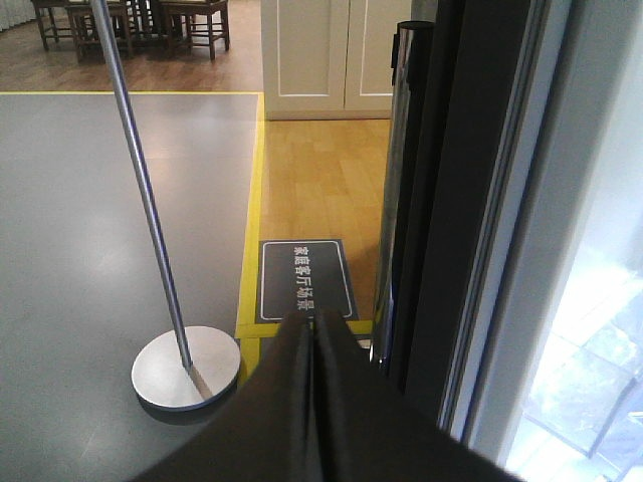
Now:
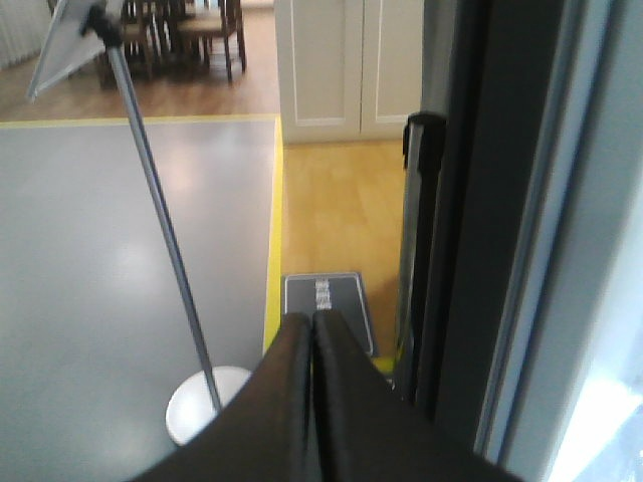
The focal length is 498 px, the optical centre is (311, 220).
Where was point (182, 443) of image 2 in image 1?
[149, 401]
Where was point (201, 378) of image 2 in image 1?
[171, 337]
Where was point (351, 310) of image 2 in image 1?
[331, 276]
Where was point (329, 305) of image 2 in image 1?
[308, 270]
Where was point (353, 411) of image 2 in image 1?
on the gripper
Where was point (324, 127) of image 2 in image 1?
[307, 102]
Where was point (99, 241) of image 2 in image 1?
[70, 205]
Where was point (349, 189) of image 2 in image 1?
[331, 162]
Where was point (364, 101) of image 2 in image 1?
[348, 77]
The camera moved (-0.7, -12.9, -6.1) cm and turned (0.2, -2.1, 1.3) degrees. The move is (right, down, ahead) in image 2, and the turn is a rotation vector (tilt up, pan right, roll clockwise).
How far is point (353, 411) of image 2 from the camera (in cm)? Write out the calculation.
In image 1: it moves with the camera, so can't triangulate
Depth: about 7.6 cm
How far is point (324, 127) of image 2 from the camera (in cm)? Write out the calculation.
In image 1: (307, 102)
Lens distortion: small
Without the rotation = (307, 102) rotated by (-0.2, 2.1, -1.3) degrees = (323, 104)
Parallax in y = 104 - 127 = -23 px
Pixels from centre = 104 - 220 = -116 px
Depth = (focal length * move down - pixels from centre * move ahead) / parallax = (498 * (-12.9) - (-116) * (-6.1)) / (-23) = (-6424.2 - 707.6) / (-23) = -7131.8 / (-23) = 310.1 cm
